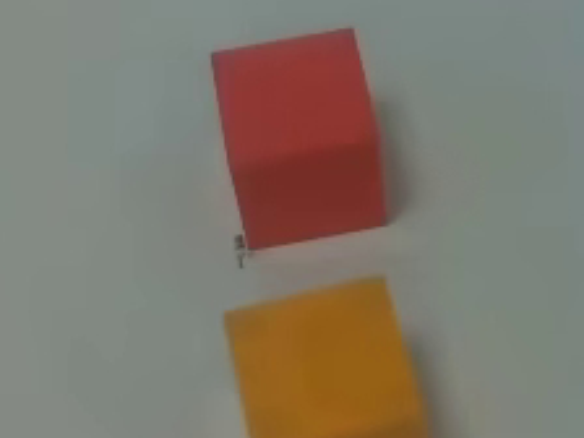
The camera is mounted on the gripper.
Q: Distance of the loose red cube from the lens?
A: 0.416 metres
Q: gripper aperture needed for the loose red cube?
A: 0.041 metres
